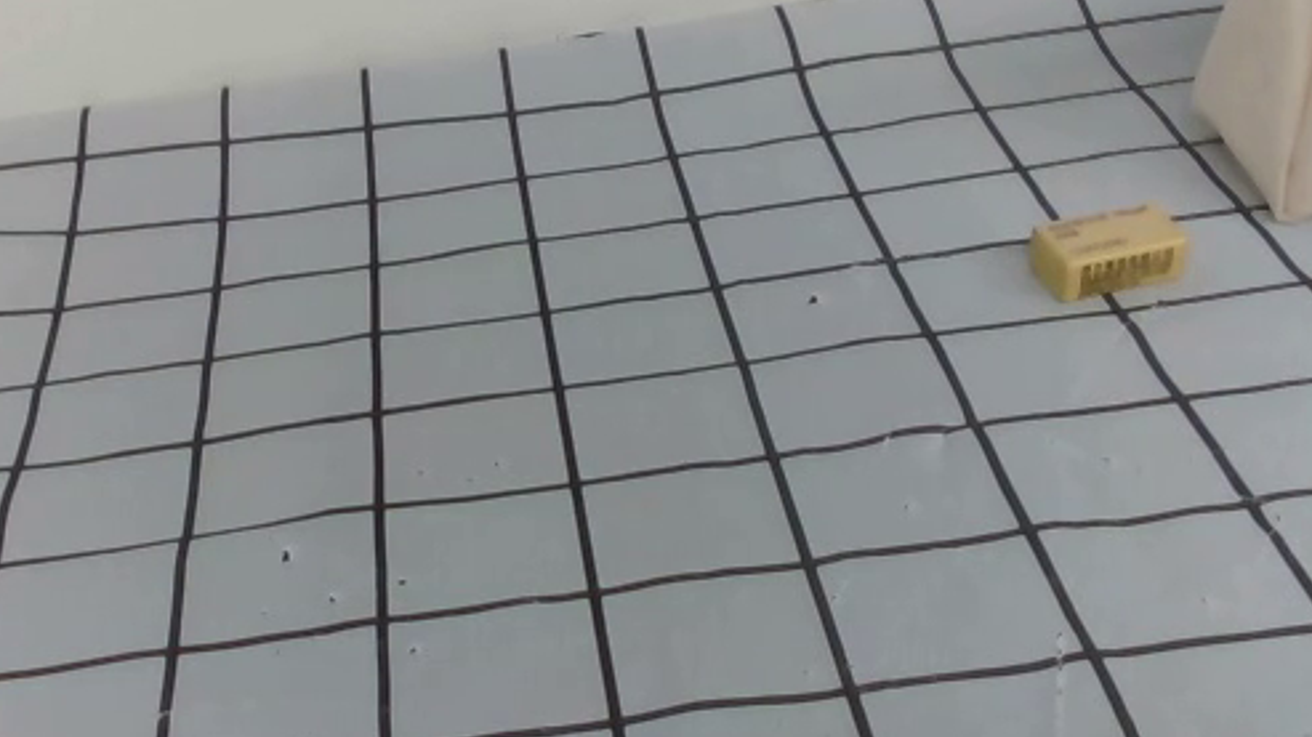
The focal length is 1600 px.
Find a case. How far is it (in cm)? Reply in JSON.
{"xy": [1284, 62], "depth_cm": 42.7}
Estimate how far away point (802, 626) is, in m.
0.35
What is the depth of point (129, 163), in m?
0.55
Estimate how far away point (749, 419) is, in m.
0.41
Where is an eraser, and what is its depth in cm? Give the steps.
Pixel: (1111, 254)
Opposite edges: (1102, 214), (1117, 292)
Size in pixels = sqrt((1117 - 1102)**2 + (292 - 214)**2) = 79 px
True size ~ 2.3 cm
Depth = focal length * true size / size in pixels = 1600 * 2.3 / 79 = 46.6 cm
